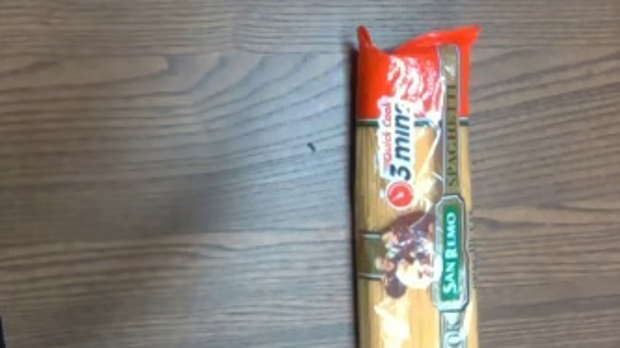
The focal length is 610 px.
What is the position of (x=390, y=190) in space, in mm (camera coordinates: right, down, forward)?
(54, 11, 413)

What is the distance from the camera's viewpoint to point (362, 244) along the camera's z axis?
1.393 ft

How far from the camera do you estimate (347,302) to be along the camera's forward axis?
442 mm

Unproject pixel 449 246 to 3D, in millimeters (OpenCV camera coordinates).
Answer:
(95, 49, 417)

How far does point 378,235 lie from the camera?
41.7 cm

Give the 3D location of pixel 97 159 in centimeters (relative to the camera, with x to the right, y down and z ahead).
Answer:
(-14.4, -1.1, 41.0)

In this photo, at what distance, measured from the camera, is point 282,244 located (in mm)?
433

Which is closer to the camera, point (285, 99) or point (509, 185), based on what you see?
point (285, 99)

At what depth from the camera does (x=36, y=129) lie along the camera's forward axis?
1.320ft

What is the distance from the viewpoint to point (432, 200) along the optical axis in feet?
1.361

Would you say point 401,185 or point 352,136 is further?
point 352,136

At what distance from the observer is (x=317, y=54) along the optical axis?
17.11 inches

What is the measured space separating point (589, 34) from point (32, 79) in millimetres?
419

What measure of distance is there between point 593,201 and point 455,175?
0.136 metres

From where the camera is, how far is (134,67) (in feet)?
1.353

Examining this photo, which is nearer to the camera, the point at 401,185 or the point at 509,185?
the point at 401,185

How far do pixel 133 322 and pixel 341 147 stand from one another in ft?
0.611

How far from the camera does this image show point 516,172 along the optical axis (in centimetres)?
46.4

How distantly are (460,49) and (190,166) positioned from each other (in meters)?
0.207

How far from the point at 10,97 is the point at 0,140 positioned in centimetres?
2.9

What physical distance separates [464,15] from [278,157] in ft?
0.589
